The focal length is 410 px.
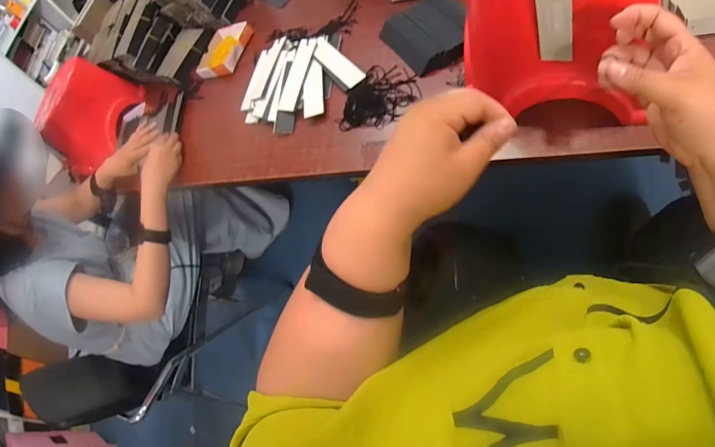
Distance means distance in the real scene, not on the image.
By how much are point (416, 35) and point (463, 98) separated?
1.098ft

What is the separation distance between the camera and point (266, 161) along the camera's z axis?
625 millimetres

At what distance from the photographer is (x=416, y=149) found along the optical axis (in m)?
0.269

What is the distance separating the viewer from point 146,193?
66.6 centimetres

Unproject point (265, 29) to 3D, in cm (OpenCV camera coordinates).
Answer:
(-21.2, -38.0, 76.4)

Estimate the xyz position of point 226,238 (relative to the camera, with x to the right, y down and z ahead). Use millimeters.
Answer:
(-395, 51, 1176)

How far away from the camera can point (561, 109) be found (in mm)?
434

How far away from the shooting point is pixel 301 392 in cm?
32.4

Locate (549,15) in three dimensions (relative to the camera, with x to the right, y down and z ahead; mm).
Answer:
(161, -184, 295)

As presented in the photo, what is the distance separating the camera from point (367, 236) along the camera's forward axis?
11.17 inches

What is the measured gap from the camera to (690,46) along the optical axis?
0.621 ft

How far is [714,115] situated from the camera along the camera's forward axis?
0.597 ft

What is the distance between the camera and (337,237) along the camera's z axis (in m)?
0.301
